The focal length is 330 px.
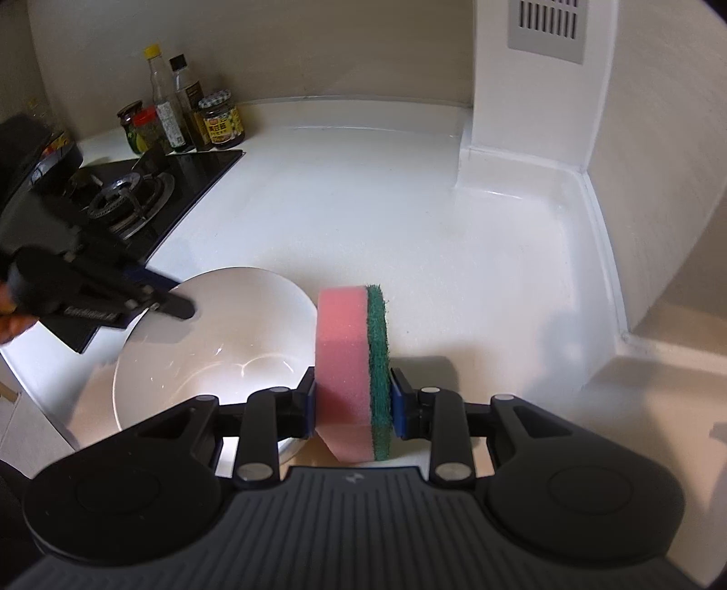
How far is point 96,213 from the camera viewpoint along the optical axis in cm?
39.4

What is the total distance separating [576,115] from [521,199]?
12.8 cm

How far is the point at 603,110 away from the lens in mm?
241

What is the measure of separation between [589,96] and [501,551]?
0.384 m

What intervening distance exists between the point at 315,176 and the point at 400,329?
0.852ft

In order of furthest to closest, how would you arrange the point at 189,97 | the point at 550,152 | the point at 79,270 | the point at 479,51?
the point at 189,97, the point at 550,152, the point at 479,51, the point at 79,270

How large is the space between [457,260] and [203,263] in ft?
0.892

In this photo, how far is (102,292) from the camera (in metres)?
0.164

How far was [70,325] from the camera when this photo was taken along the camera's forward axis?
31.6cm

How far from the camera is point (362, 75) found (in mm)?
445

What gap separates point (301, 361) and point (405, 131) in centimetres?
41.6

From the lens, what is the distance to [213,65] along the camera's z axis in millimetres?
481

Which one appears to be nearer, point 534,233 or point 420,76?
point 534,233

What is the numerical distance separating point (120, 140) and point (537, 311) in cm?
94.6

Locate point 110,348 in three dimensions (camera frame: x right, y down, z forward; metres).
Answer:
(-0.261, 0.060, 0.294)

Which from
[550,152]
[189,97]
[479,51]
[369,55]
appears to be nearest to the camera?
[479,51]

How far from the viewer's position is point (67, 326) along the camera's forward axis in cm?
31.6

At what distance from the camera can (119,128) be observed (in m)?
0.650

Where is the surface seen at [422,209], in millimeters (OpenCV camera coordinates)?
(77, -93, 367)

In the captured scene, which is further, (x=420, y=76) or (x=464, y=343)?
(x=420, y=76)

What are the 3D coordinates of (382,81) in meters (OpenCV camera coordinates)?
(0.045, -0.322, 0.444)

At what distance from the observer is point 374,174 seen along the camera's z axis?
0.420 meters

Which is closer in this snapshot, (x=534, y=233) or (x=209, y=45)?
(x=534, y=233)
